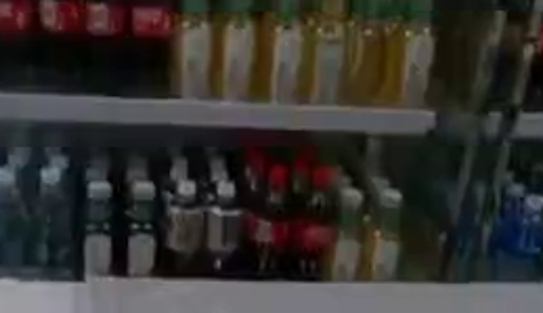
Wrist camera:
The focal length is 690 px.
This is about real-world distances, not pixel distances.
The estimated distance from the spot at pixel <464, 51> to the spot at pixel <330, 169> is 11.2 in.
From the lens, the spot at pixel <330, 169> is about 49.4 in away.
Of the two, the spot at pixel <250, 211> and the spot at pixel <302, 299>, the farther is the spot at pixel <250, 211>.
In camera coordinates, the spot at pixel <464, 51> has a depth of 45.2 in.
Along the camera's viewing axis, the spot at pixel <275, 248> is 47.5 in out.
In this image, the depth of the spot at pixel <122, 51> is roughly 42.9 in.
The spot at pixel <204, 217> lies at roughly 46.0 in from the camera.
